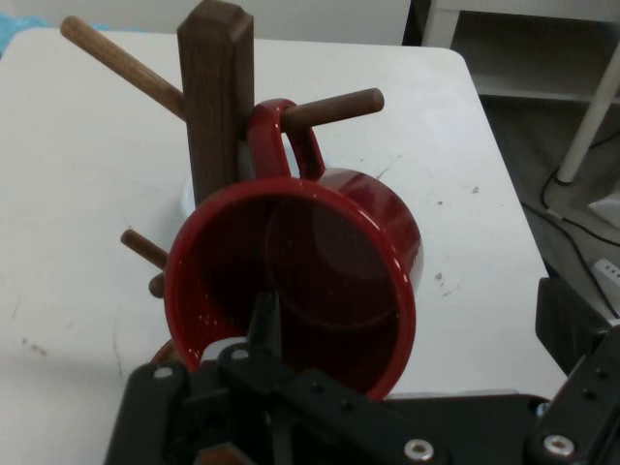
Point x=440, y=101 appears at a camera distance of 29 inches.
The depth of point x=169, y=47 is 30 inches.
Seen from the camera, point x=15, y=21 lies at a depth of 36 inches.
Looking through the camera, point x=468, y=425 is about 4 inches away.
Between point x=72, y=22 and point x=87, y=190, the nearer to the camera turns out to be point x=72, y=22.
